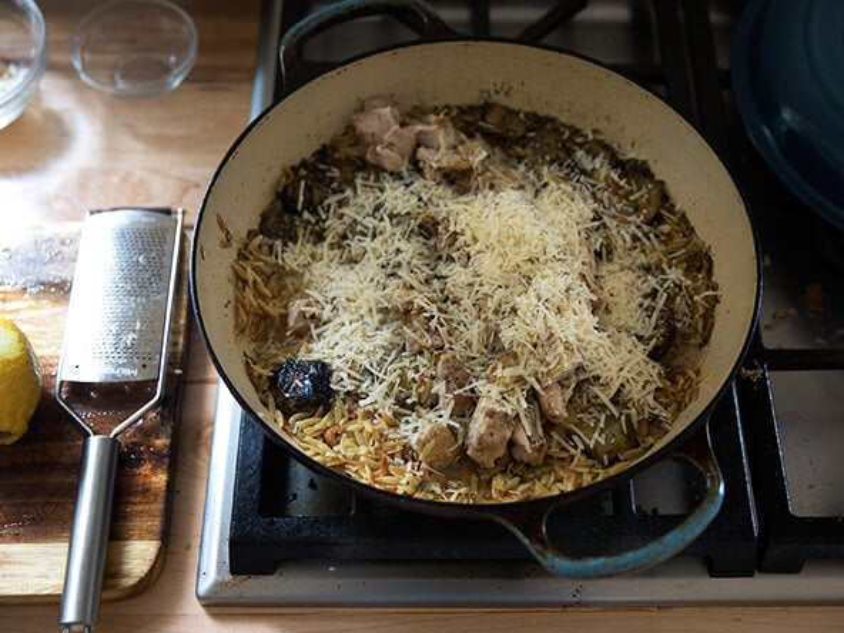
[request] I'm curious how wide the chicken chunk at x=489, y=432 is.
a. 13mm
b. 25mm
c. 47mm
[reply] b.
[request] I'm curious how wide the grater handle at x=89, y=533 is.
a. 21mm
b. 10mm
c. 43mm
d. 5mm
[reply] a.
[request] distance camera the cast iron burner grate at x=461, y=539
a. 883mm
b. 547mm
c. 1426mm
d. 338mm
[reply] a.
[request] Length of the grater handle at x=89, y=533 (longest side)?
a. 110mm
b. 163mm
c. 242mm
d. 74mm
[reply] a.
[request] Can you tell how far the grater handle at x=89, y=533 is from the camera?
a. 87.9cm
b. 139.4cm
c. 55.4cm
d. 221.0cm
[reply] a.
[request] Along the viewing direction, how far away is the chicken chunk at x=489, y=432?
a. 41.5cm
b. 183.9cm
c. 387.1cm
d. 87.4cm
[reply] d.
